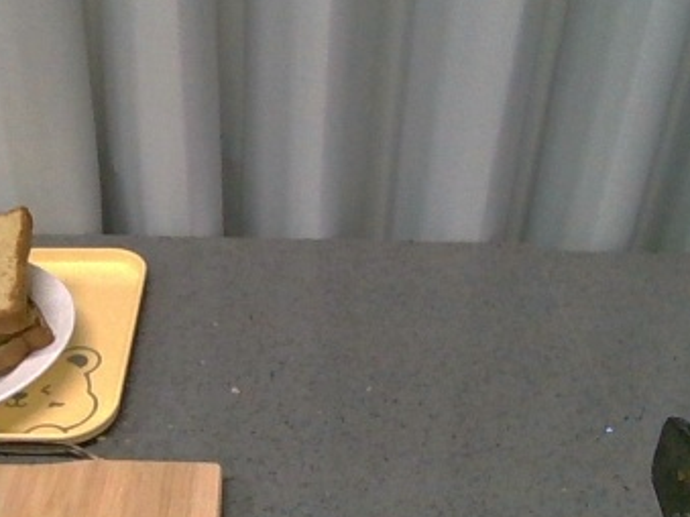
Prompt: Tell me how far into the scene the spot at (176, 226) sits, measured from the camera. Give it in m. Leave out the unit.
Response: 0.716

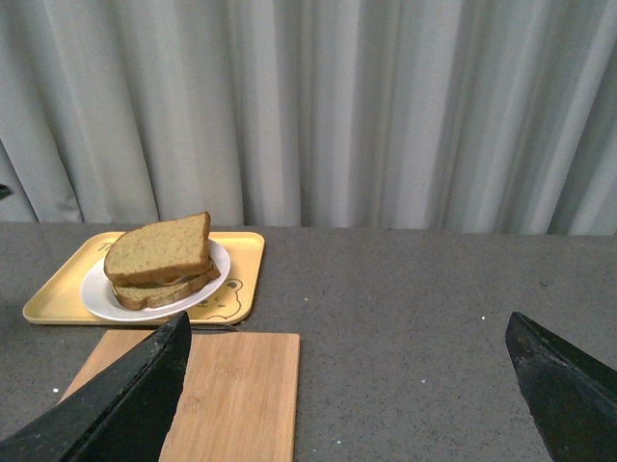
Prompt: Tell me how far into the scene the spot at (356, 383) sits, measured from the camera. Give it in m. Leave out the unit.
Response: 0.417

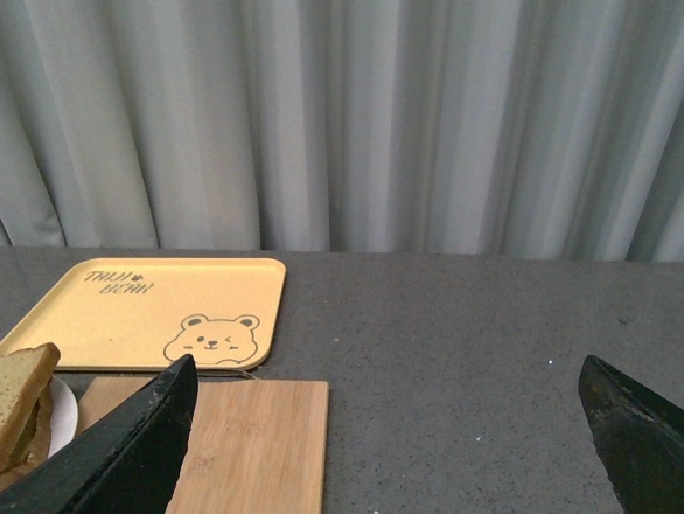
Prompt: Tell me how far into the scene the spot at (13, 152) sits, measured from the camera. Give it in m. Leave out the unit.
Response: 0.653

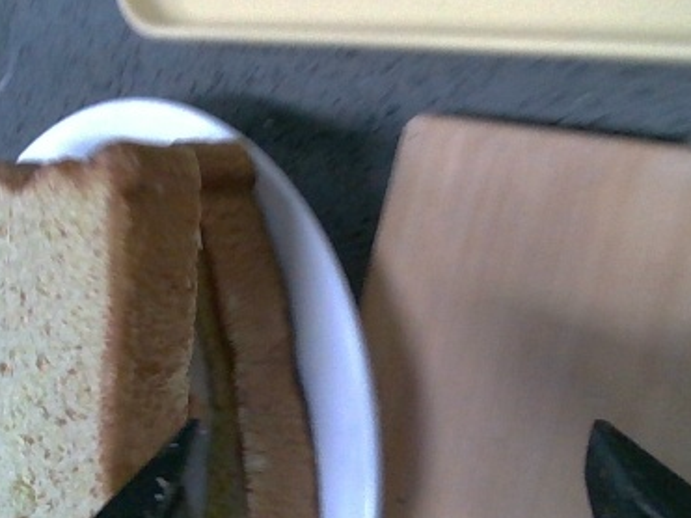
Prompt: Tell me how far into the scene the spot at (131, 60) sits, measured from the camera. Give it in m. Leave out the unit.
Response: 0.252

